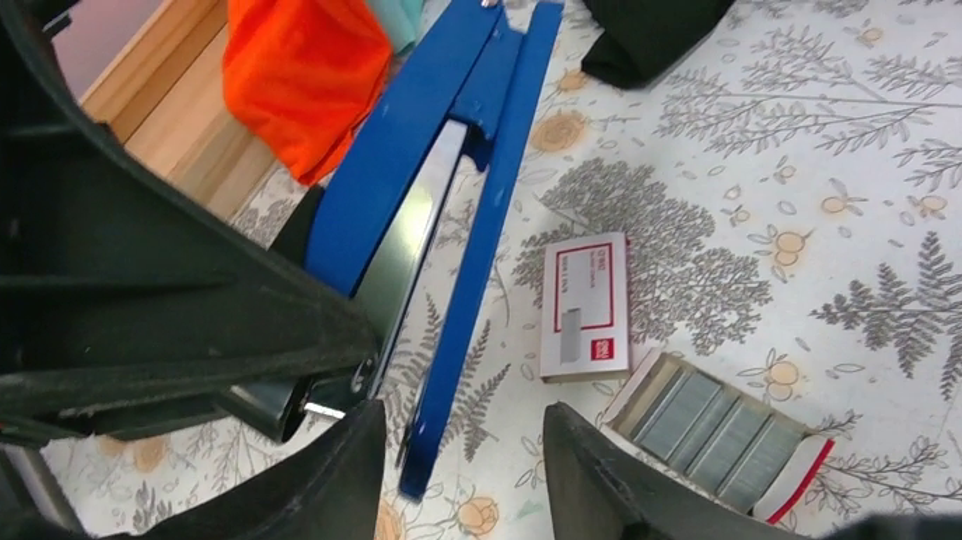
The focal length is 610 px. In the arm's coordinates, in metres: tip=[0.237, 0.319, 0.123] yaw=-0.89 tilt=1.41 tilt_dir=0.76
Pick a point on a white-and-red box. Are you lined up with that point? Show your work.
White-and-red box: pixel (586, 297)
Spot straight below the gripper: (463, 417)
Error right in the image ≈ 0.011 m
Error up in the image ≈ 0.093 m
Image right, in the arm's axes = (cos(yaw), sin(yaw)) = (cos(-0.89), sin(-0.89)) = (0.629, -0.777)
Image up, in the arm's axes = (-sin(yaw), cos(yaw)) = (0.777, 0.629)
Move = error right · image right + error up · image up = 0.011 · (0.629, -0.777) + 0.093 · (0.777, 0.629) = (0.079, 0.050) m
New position = tip + move = (0.237, 0.319) + (0.079, 0.050) = (0.316, 0.369) m
Length of the move = √(0.079² + 0.050²) = 0.093 m
Lined up (within 0.02 m)? 0.093 ≥ 0.02, so no
